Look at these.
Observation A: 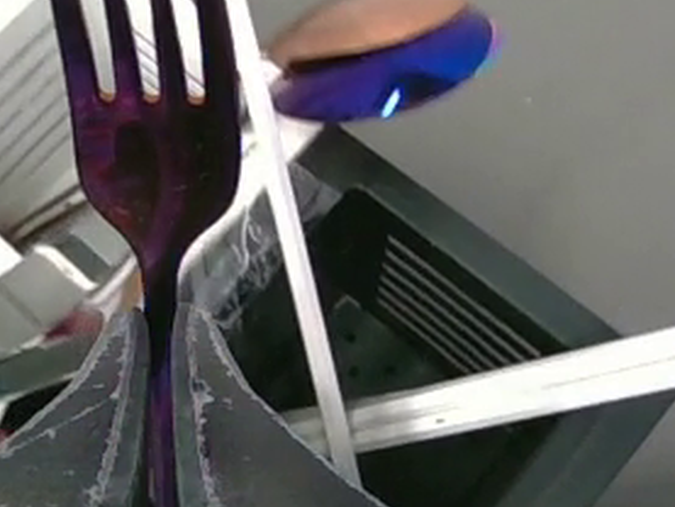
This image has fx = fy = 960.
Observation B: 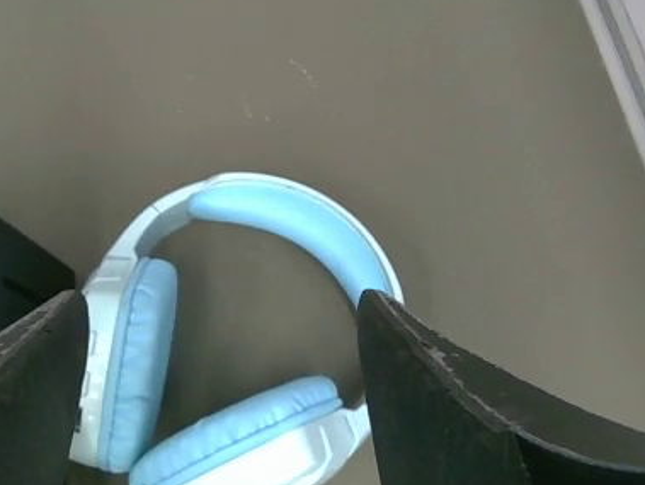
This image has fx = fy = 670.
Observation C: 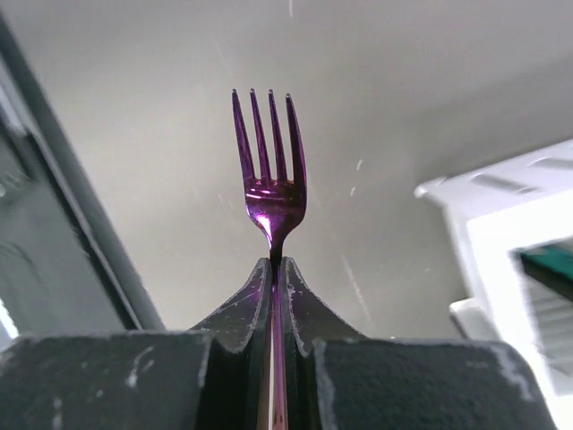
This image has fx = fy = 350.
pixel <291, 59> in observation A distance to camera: 22.0 cm
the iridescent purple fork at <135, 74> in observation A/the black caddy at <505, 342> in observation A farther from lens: the black caddy
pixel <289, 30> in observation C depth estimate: 26.2 cm
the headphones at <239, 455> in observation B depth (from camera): 32.0 cm
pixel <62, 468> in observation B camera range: 12.2 cm
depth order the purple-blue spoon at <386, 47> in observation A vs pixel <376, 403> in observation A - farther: pixel <376, 403> in observation A
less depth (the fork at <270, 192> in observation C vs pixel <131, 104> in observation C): the fork at <270, 192> in observation C
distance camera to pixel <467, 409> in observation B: 8.6 cm
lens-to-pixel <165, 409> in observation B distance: 41.4 cm
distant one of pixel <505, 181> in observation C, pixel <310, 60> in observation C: pixel <310, 60> in observation C
